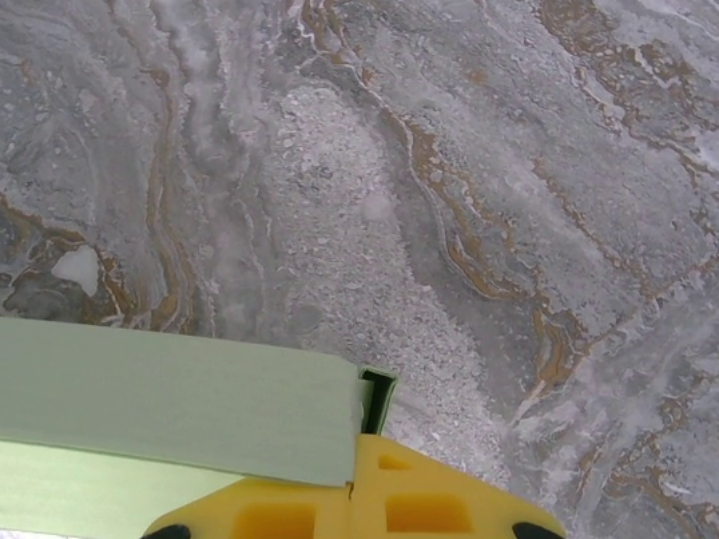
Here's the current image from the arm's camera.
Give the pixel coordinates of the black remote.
Not in frame.

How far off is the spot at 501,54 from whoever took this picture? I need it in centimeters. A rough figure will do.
~23 cm.

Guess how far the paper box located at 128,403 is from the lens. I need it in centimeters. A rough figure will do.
~9 cm.

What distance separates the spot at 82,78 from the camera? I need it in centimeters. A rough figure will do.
~23 cm.

